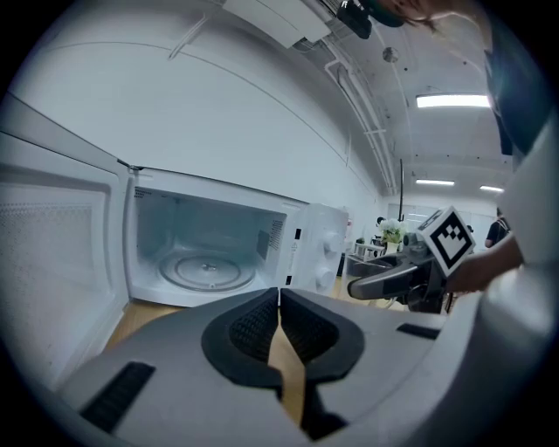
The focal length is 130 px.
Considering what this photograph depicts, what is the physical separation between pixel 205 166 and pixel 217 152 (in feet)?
0.455

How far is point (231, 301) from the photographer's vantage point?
78 millimetres

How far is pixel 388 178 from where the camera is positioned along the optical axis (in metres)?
3.165

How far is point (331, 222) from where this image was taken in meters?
0.262

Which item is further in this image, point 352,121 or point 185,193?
point 352,121

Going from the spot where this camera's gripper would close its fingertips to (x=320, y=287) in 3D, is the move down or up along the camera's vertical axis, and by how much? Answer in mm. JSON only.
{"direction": "down", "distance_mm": 90}

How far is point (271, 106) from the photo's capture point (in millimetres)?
1035

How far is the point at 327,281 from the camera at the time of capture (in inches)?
10.42

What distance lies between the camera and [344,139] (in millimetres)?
1985

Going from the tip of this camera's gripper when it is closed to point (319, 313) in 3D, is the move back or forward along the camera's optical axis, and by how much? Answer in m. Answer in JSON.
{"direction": "back", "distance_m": 0.044}

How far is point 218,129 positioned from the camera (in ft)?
2.618

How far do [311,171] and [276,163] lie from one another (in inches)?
20.99

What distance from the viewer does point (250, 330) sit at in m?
0.068

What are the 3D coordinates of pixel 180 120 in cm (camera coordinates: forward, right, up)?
(61.9, -64.7, 68.7)

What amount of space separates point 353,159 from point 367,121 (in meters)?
0.758

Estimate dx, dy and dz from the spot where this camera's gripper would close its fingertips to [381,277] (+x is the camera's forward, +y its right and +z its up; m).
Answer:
(0.022, 0.120, -0.013)

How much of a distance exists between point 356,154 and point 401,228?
8.588ft

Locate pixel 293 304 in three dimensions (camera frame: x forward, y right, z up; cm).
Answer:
(8.5, 1.1, -5.8)

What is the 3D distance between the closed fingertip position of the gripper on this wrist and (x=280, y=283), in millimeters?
176

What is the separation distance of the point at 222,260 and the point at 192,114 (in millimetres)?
996

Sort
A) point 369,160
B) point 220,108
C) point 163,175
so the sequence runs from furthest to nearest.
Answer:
point 369,160 > point 220,108 > point 163,175

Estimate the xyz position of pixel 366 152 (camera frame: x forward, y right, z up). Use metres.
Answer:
(2.701, 2.204, 1.775)

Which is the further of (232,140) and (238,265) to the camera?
(232,140)

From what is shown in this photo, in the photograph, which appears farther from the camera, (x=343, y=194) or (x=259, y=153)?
(x=343, y=194)

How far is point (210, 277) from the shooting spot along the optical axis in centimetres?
28.5

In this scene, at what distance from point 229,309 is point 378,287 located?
0.167 m

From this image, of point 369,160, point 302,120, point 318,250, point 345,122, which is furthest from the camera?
point 369,160
